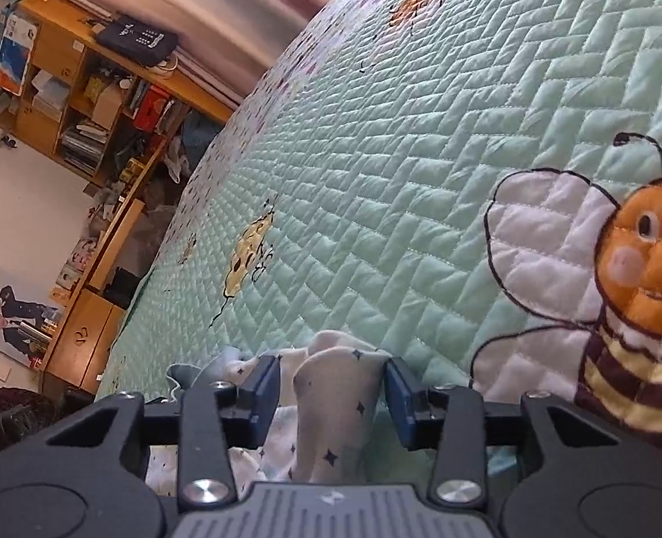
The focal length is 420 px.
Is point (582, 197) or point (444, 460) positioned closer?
point (444, 460)

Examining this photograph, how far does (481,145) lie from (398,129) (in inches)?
3.84

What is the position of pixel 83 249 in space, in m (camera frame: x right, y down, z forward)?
(-1.453, -0.111, 2.233)

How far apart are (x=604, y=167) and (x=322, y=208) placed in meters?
0.219

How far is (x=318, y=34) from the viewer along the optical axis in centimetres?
90.9

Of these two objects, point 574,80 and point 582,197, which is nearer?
point 582,197

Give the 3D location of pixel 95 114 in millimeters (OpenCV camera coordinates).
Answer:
(-1381, -896, 2131)

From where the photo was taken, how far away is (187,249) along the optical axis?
0.777m

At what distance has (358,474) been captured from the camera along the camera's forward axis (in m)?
0.131

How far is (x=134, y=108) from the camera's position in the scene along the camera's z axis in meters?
2.096

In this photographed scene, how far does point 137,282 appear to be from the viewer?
1.962m

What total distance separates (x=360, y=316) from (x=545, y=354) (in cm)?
10.5

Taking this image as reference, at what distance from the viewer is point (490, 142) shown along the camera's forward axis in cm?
18.4

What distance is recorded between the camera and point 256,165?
2.086 ft

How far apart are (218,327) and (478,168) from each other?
0.286 metres

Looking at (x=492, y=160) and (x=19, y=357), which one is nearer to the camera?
(x=492, y=160)

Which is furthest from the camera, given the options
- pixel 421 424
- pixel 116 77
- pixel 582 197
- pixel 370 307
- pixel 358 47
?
pixel 116 77

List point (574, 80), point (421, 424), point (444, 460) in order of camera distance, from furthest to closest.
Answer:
1. point (574, 80)
2. point (421, 424)
3. point (444, 460)

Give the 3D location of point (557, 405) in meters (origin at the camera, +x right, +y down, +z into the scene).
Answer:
(0.048, 0.029, 0.080)

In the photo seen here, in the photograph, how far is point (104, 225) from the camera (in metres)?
2.213

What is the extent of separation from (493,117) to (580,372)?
13.5cm

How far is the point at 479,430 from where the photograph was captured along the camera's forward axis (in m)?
0.075

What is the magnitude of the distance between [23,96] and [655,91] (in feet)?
9.695
